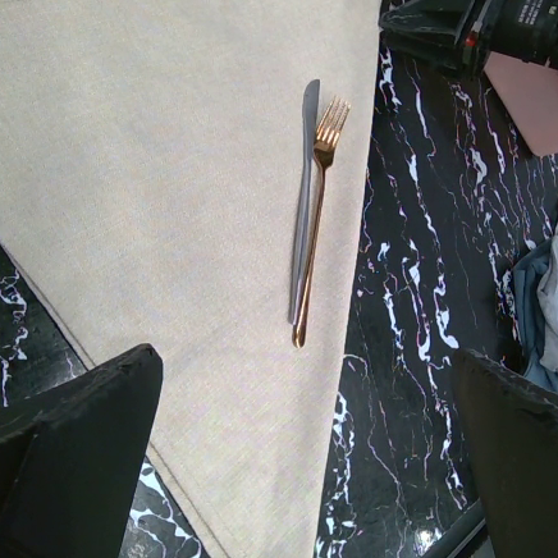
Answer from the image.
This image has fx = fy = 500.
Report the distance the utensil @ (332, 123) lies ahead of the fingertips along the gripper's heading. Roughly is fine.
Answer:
The approach-axis offset between the TCP and the utensil @ (332, 123) is 12 inches.
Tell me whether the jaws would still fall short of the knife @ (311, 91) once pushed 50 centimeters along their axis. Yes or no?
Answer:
no
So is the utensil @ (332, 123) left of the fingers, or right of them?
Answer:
With respect to the fingers, the utensil @ (332, 123) is located on the right.
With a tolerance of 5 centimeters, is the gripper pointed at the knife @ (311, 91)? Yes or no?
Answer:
no
